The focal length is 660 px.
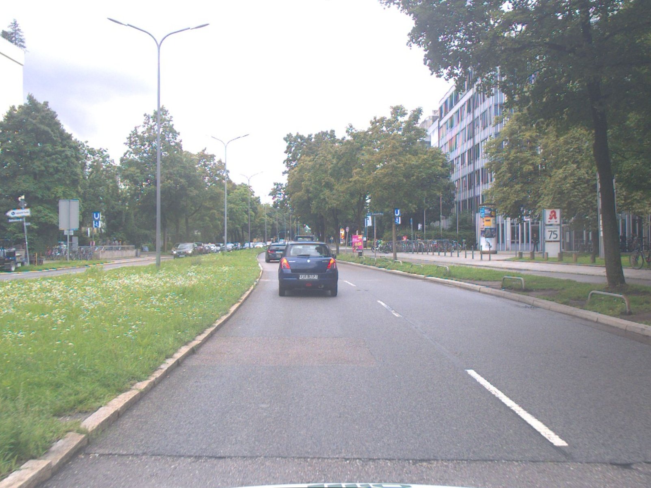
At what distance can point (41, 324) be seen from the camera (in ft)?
32.7

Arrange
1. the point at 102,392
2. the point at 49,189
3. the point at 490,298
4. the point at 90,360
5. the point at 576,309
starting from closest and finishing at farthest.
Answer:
the point at 102,392, the point at 90,360, the point at 576,309, the point at 490,298, the point at 49,189

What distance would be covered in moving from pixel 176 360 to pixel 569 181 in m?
41.9

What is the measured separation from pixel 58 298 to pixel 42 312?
2.19 meters

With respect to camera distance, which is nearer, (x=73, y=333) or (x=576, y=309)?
(x=73, y=333)

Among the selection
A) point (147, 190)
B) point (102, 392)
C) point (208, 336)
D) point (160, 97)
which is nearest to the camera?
point (102, 392)

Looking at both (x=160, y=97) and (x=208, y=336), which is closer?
(x=208, y=336)

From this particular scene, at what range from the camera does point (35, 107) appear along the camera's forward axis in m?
63.5

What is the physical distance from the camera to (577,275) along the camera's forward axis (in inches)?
926

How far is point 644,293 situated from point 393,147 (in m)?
22.8

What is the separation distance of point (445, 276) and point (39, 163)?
50.0 metres

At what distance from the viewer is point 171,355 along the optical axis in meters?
7.94

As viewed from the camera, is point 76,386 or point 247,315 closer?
point 76,386

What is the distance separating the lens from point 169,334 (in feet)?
29.4

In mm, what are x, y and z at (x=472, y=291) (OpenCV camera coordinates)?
(4445, 1370, 19868)

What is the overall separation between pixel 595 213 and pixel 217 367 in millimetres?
41682

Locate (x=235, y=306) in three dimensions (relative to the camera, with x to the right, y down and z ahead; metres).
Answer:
(-2.01, 1.32, 14.63)

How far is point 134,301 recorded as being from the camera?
13820 millimetres

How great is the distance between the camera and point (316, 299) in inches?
686

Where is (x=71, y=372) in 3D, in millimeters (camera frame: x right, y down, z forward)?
(-2505, 1209, 6486)

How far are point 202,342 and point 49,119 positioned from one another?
60747 mm

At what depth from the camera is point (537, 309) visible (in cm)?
1487

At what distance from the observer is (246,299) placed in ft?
54.0
